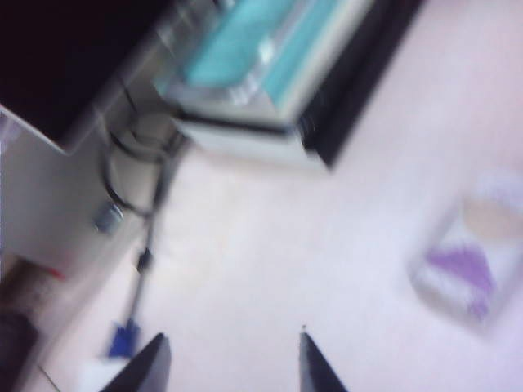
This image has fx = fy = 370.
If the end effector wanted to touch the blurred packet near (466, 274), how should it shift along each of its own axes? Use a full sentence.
In gripper coordinates, the offset from the fingertips to the blurred packet near (466, 274) is 13.4cm to the right, 7.9cm down and 12.0cm forward.

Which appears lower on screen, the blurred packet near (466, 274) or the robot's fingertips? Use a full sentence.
The robot's fingertips are lower in the camera image.

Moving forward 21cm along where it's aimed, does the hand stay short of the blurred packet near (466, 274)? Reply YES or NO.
NO.

